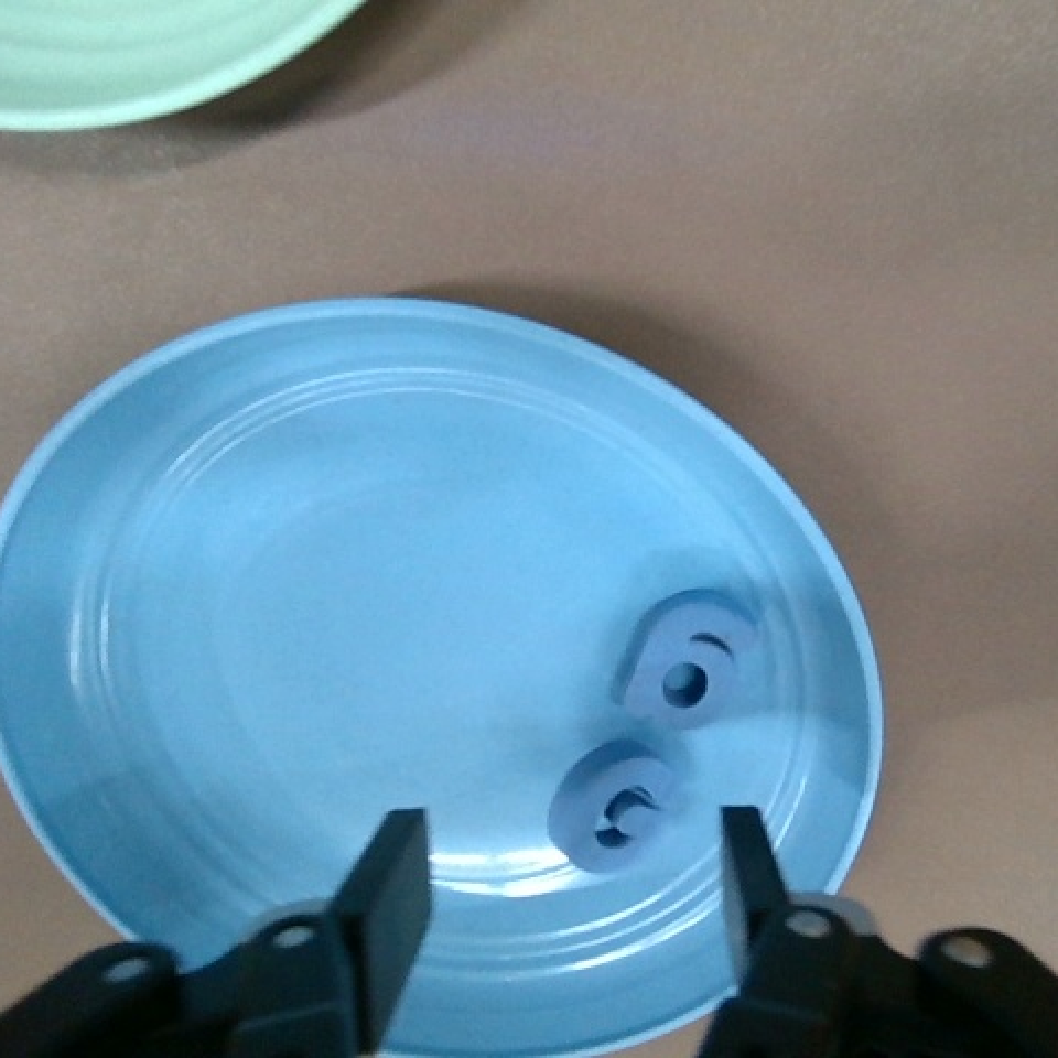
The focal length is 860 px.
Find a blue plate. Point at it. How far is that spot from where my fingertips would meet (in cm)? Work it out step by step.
Where the fingertips would meet: pixel (574, 843), depth ≈ 16.4 cm
Blue plate: pixel (252, 642), depth ≈ 20.4 cm
Forward = object depth − fingertip depth = 20.4 − 16.4 = 4.0 cm
Right of the fingertips ≈ -8.0 cm
Down from the fingertips ≈ -3.3 cm
Distance = √(forward² + right² + down²) = √(4.0² + (-8.0)² + (-3.3)²) = 9.5 cm
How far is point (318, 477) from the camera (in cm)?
18.7
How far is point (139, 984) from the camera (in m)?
0.10
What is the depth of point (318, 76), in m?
0.16
